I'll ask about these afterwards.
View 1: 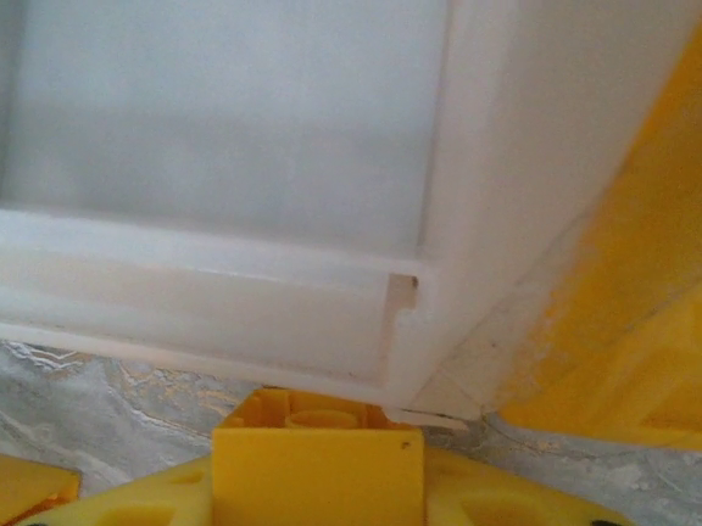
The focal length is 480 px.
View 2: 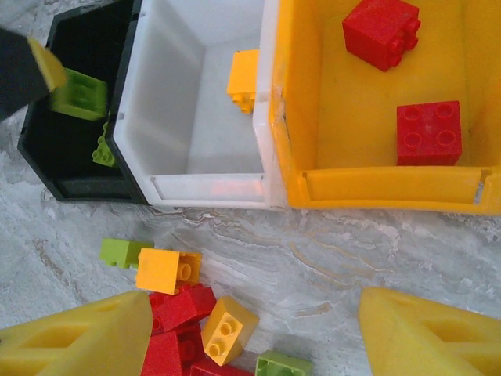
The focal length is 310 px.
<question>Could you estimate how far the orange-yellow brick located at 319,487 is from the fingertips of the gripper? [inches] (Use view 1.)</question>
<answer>0.9 inches</answer>
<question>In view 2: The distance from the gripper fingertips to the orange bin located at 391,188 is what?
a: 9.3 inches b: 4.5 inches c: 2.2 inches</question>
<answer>b</answer>
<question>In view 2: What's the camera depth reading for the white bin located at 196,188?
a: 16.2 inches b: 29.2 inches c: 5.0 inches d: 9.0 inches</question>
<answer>d</answer>
